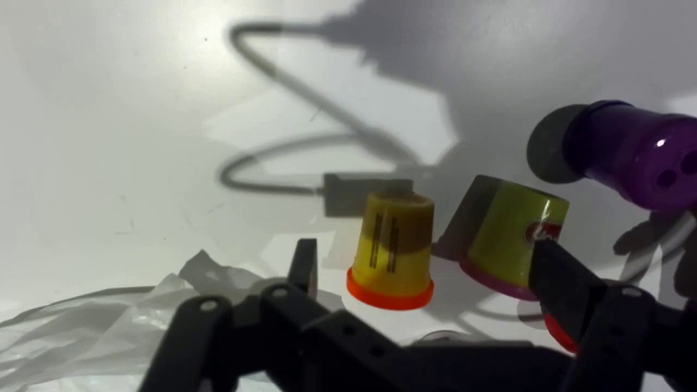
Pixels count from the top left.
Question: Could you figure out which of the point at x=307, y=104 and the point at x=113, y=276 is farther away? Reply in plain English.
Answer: The more distant is the point at x=113, y=276.

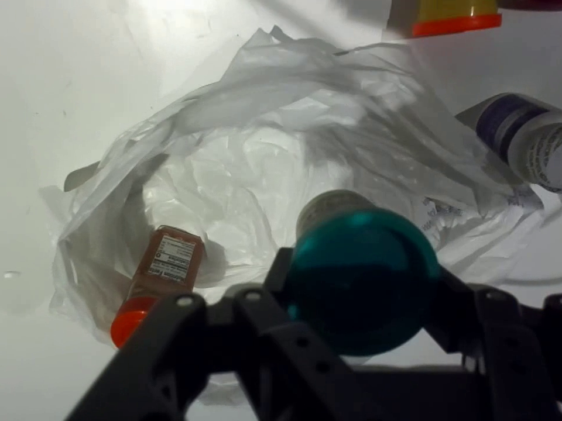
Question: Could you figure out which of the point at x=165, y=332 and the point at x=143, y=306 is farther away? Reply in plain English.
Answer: The more distant is the point at x=143, y=306.

